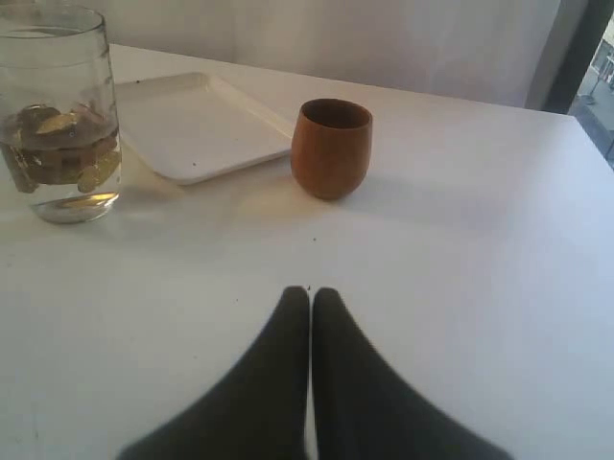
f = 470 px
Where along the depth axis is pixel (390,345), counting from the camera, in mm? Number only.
313
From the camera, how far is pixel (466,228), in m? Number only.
0.431
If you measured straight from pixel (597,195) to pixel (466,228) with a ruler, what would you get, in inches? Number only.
7.1
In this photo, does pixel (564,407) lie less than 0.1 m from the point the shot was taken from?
no
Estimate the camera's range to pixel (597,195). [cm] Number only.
50.5
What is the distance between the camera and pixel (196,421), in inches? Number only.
2.5
